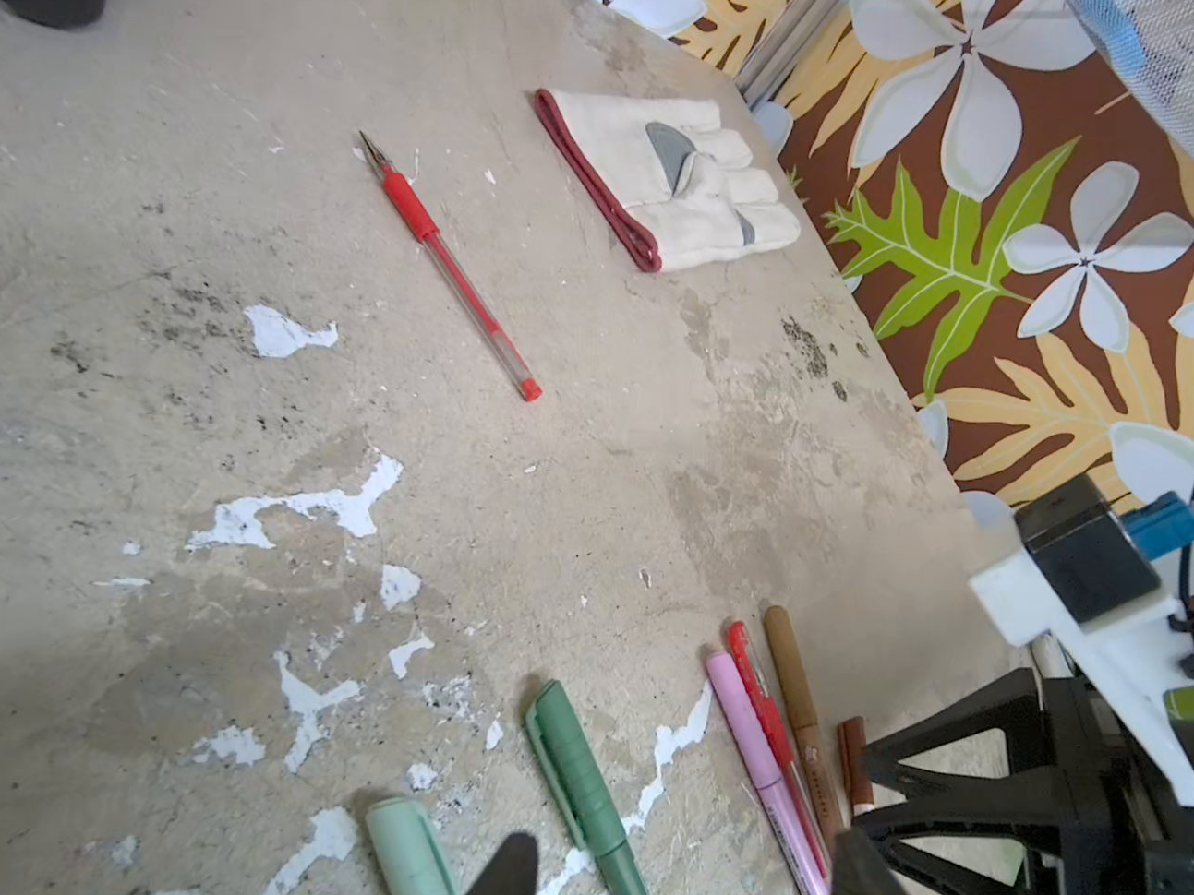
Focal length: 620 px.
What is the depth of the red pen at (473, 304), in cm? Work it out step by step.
Actual span ~ 14.0 cm
Edge pixels: (361, 132), (535, 399)
Apparent span = sqrt((535 - 361)**2 + (399 - 132)**2) = 319 px
Distance from the camera = focal length * actual span / apparent span = 620 * 14.0 / 319 = 27.2 cm
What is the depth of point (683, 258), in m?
0.420
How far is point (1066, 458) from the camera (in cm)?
60.5
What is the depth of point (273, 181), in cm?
25.0
